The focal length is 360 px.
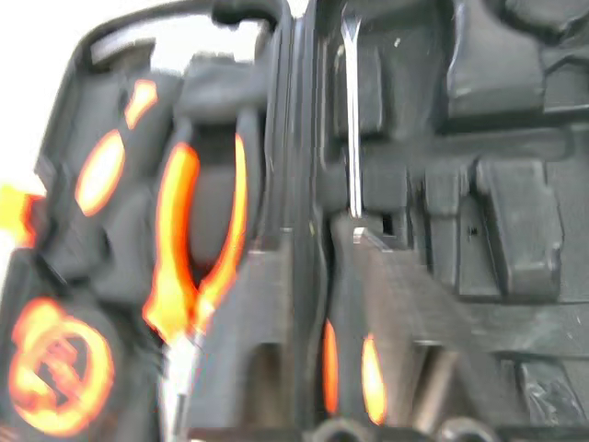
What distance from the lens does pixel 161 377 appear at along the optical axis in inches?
5.95

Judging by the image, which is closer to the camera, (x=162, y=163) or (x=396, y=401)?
(x=396, y=401)

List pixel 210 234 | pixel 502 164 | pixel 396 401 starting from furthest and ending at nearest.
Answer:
1. pixel 210 234
2. pixel 502 164
3. pixel 396 401

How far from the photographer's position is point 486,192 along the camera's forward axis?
136 mm

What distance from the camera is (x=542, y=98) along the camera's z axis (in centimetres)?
14.0

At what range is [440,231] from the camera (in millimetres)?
141

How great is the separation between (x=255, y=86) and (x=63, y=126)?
0.119 metres

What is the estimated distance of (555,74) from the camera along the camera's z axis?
0.145 meters

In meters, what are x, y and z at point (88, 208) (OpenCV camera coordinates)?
(-0.104, -0.006, 0.182)

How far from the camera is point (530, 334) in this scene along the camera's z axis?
0.424 ft

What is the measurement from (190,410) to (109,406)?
0.376 feet

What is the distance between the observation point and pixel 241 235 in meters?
0.156

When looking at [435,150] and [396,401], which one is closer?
[396,401]

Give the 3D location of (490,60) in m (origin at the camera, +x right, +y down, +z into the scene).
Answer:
(0.080, -0.066, 0.147)

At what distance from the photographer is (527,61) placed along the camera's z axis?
0.143 metres

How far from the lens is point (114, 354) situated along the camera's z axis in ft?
0.505

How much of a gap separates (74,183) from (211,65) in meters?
0.097

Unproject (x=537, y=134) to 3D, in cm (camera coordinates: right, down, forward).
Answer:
(10.0, -3.5, 14.7)

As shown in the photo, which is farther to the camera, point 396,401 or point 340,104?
point 340,104

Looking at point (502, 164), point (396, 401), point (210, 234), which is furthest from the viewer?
point (210, 234)

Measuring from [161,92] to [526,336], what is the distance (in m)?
0.202

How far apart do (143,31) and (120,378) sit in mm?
198

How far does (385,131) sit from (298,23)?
0.231 ft
